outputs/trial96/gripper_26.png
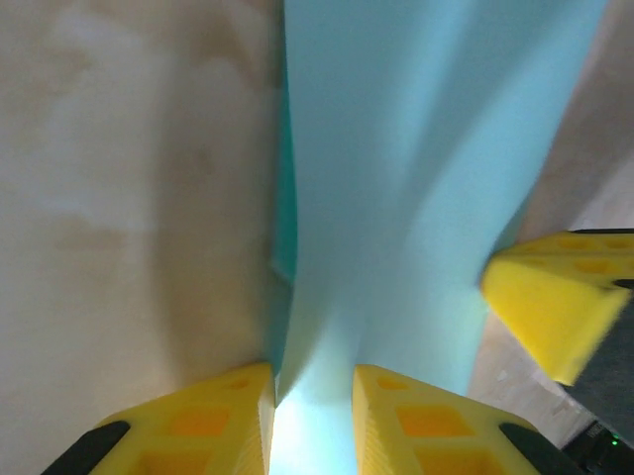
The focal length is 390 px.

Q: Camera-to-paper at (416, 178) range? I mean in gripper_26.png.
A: About 0.096m
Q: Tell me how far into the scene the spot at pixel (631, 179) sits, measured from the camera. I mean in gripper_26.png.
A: About 0.182m
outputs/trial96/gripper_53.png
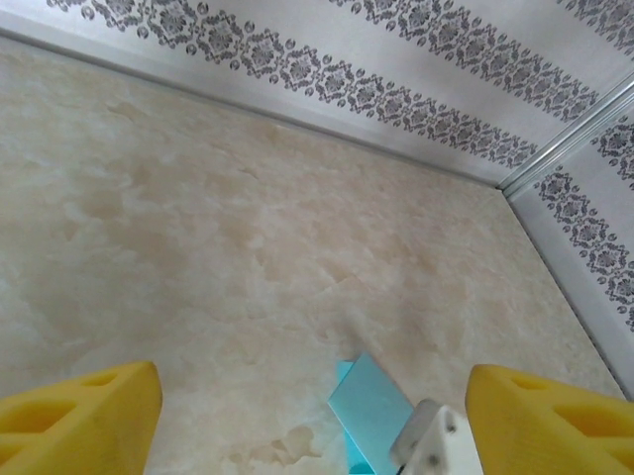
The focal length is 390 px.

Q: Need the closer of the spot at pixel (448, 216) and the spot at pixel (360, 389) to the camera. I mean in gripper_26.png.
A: The spot at pixel (360, 389)
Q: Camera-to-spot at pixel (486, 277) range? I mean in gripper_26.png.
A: About 0.132m
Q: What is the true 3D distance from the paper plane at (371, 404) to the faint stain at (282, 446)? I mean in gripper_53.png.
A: About 0.097m
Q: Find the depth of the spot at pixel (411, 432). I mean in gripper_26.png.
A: About 0.071m
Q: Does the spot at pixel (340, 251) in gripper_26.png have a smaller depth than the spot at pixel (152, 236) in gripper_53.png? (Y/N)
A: Y
